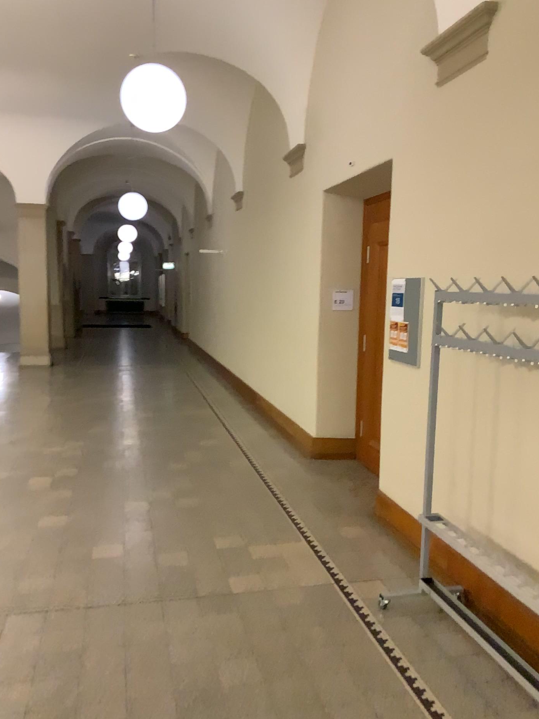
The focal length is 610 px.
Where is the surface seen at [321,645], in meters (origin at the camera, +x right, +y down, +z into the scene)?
(0.26, 1.40, 3.03)

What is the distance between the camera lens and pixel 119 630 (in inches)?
121

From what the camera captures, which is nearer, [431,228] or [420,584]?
[420,584]

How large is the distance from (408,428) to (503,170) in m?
1.87

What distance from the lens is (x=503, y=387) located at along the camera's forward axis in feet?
10.4

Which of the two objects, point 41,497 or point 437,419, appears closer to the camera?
point 437,419

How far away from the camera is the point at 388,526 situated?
4431mm

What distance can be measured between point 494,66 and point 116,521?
12.3ft

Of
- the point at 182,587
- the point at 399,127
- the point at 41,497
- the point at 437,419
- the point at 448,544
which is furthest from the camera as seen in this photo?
the point at 41,497

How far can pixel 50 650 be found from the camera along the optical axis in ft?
9.51

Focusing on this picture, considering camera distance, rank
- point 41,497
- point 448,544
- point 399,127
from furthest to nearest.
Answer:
point 41,497, point 399,127, point 448,544

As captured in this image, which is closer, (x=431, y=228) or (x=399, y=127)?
(x=431, y=228)

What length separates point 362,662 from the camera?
289cm

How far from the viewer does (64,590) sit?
3475 millimetres

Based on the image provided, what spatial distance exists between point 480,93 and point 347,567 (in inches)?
113

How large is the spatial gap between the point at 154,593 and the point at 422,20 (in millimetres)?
3910

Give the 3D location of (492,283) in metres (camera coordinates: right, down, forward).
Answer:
(1.20, -0.41, 3.29)

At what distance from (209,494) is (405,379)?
186 centimetres

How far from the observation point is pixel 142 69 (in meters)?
4.63

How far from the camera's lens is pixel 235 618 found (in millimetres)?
3240

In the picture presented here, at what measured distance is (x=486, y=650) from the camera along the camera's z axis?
9.83ft

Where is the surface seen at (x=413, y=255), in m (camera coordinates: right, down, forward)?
(0.98, -0.71, 4.14)

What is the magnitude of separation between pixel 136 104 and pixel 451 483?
354 cm
